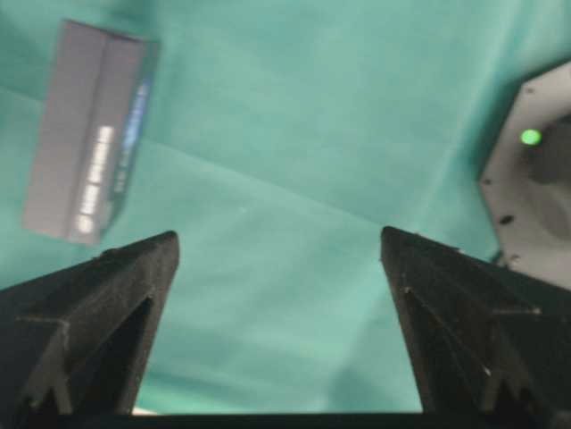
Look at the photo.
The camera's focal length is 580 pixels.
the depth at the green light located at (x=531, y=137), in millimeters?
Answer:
That's 472mm.
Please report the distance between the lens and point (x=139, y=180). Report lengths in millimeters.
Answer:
The camera is 480mm from point (x=139, y=180).
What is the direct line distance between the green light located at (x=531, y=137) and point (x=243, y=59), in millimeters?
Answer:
They're about 241mm apart.
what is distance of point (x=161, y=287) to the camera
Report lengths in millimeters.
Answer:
Point (x=161, y=287) sits about 151mm away.
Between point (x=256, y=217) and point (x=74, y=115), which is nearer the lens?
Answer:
Going with point (x=74, y=115).
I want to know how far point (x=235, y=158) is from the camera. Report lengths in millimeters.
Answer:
Its depth is about 480mm.
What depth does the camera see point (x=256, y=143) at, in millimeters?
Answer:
I'd estimate 478mm.
